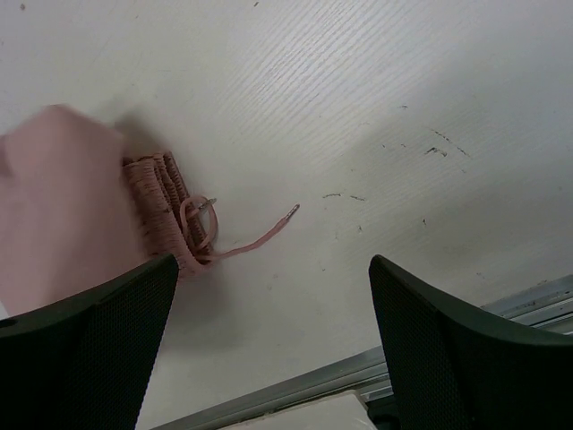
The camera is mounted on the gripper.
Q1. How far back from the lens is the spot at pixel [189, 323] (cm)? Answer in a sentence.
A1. The depth is 41.4 centimeters.

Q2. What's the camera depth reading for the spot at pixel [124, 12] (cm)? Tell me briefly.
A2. Around 31.6 centimeters.

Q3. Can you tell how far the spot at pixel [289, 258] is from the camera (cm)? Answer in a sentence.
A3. The camera is 33.3 centimeters from the spot at pixel [289, 258].

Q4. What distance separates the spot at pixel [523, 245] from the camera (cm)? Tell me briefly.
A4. Depth: 25.3 centimeters.

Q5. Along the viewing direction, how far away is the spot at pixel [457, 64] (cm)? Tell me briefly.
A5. Roughly 23.4 centimeters.

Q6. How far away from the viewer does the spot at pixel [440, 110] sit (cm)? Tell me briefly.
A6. Maybe 24.7 centimeters.

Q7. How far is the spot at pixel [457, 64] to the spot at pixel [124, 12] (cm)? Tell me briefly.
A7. Roughly 28.8 centimeters in a straight line.

